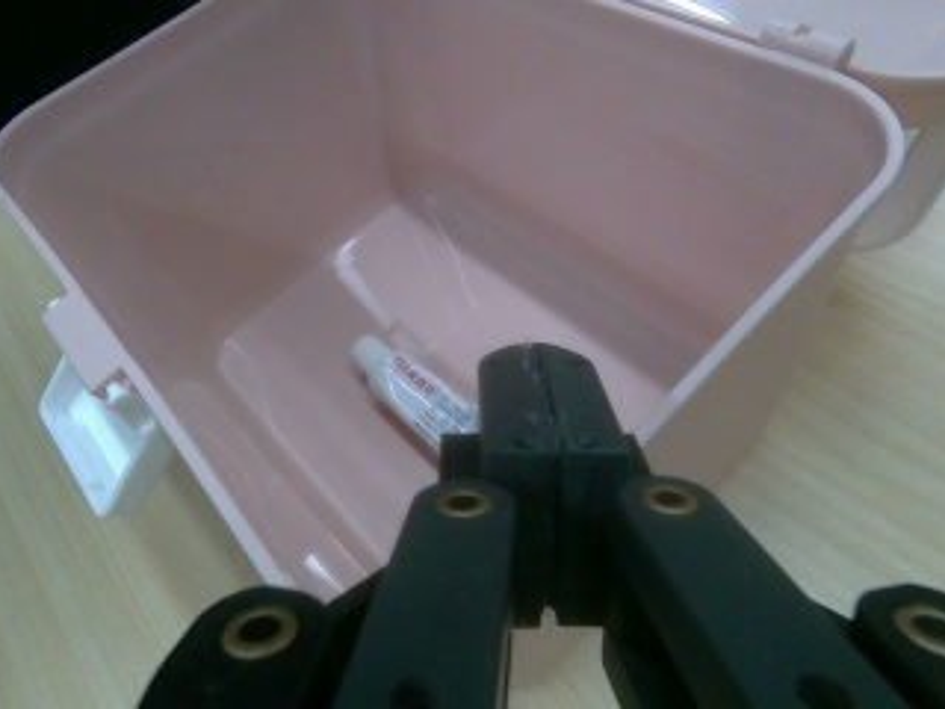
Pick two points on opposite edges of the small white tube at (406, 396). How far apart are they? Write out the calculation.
Real span: about 2.0 cm
Opposite edges: (393, 410), (430, 372)
Span in pixels = sqrt((430 - 393)^2 + (410 - 372)^2) = 53 px
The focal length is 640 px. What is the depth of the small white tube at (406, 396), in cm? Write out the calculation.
Depth = focal length * real span / span in pixels = 640 * 2.0 / 53 = 24.2 cm
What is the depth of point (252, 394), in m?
0.281
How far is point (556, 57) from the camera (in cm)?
20.7
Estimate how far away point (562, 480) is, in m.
0.080
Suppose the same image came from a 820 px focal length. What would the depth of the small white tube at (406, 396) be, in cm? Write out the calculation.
Depth = focal length * real span / span in pixels = 820 * 2.0 / 53 = 30.9 cm
